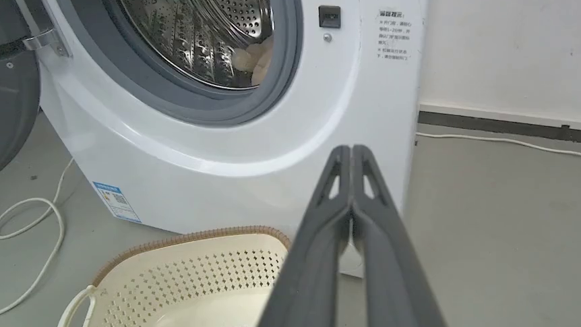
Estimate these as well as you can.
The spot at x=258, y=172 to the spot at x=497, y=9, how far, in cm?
Close to 65.6 centimetres.
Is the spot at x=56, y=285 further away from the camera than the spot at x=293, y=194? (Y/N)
Y.
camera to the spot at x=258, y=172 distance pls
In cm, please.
Approximately 50.1 centimetres.
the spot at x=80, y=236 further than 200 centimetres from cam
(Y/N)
N.
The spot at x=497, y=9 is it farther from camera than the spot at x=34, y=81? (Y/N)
Y.
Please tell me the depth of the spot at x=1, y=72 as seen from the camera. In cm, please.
That's 47.5 centimetres.
